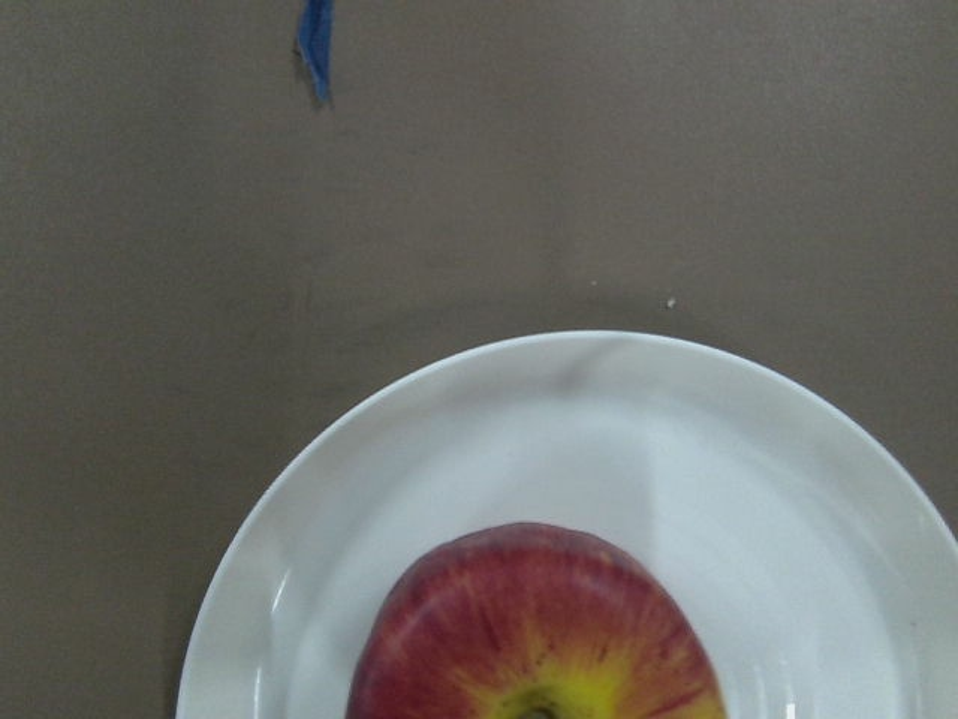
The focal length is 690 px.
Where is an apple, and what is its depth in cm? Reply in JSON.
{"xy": [527, 629], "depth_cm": 12.1}
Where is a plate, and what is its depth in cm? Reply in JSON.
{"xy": [599, 435], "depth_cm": 16.7}
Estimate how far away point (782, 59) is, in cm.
18.0
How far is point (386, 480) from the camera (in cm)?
16.4
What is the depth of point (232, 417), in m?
0.175
